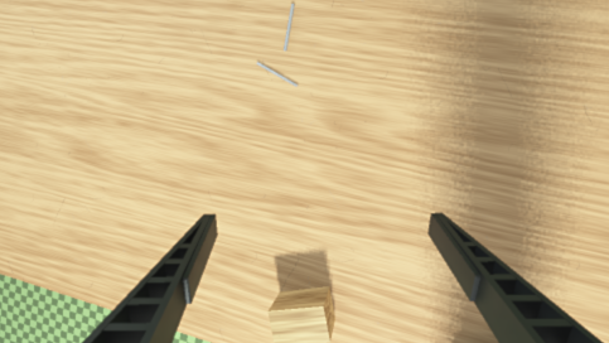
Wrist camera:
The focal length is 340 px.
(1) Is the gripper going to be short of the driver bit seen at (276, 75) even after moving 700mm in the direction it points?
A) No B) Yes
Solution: A
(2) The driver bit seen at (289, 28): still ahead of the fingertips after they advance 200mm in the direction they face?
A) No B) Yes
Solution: B
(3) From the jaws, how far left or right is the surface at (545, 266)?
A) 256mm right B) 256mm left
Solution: A
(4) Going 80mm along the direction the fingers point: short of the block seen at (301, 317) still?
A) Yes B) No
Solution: A
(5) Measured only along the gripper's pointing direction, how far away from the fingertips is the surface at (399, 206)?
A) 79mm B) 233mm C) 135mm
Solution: B
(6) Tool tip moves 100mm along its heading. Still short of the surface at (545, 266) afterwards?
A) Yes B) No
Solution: A
